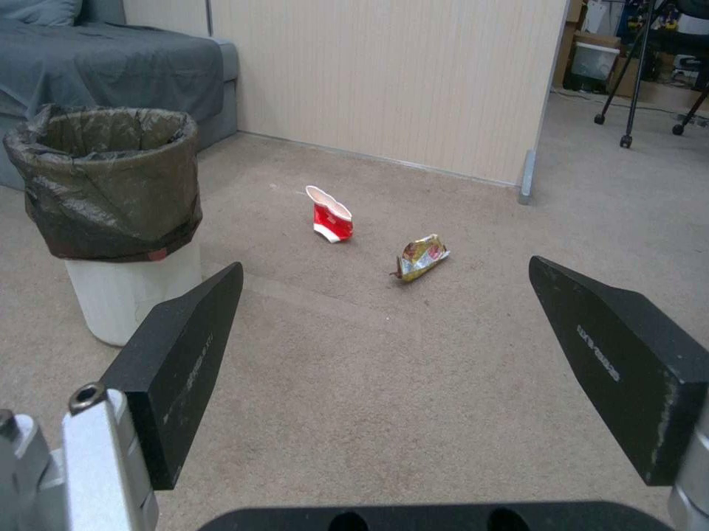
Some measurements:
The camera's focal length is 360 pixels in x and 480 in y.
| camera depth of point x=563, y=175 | 1.529 m |
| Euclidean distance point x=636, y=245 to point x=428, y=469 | 0.989 m |
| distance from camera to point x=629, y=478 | 0.517 m |
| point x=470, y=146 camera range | 1.382 m |
